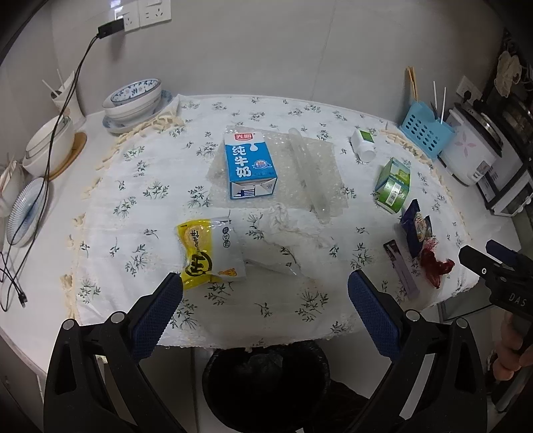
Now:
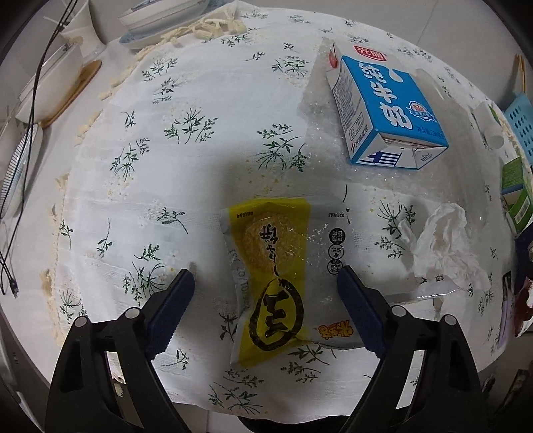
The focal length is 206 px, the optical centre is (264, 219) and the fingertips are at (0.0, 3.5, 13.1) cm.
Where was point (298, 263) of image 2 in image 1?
[208, 243]
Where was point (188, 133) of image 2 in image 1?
[155, 194]
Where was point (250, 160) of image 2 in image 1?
[184, 205]
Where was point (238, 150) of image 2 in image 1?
[179, 201]
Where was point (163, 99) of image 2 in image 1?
[140, 175]
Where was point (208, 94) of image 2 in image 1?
[163, 173]
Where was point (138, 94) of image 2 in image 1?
[123, 170]
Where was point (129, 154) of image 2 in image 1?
[124, 205]
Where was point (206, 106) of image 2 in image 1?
[163, 180]
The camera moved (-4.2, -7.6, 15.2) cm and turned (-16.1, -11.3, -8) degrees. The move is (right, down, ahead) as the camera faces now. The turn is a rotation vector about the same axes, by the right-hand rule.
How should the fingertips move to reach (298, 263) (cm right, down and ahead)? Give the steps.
Match in image 1: (208, 243)
Lens distortion: small
Without the rotation = (208, 243) rotated by (16.1, 11.3, 8) degrees = (251, 180)
Parallax in y = 180 - 263 = -83 px
Pixels from centre = 180 - 219 = -39 px
Depth = (focal length × move down - pixels from centre × move ahead) / parallax = (206 × (-7.6) - (-39) × 15.2) / (-83) = (-1565.6 - (-592.8)) / (-83) = -972.8 / (-83) = 11.7 cm
Right of the camera = (x - centre x) × depth / focal length = (298 - 264) × 11.7 / 206 = 1.9 cm
Down from the camera = (y - centre y) × depth / focal length = (263 - 219) × 11.7 / 206 = 2.5 cm
From the fingertips = (right, down, depth) - fingertips = (1.9, 2.5, 11.7) - (0.0, 3.5, 13.1) = (1.9, -1.0, -1.4) cm
Between the fingers? maybe
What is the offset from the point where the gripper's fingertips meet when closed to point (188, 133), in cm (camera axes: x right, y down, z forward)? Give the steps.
Match in image 1: (155, 194)
Lens distortion: too large to triangulate
Depth ≈ 14.8 cm
Right of the camera ≈ -6.1 cm
Down from the camera ≈ -6.9 cm
From the fingertips = (right, down, depth) - fingertips = (-6.1, -6.9, 14.8) - (0.0, 3.5, 13.1) = (-6.1, -10.4, 1.7) cm
Between the fingers? no
